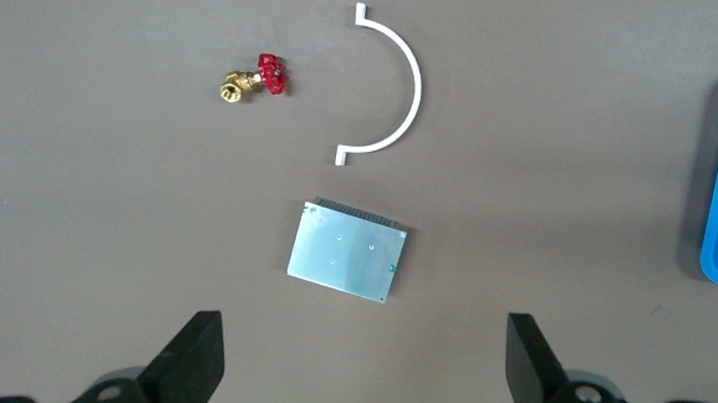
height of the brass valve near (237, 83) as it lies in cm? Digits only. 3.4
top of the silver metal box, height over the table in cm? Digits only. 3.7
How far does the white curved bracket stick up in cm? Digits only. 2.3
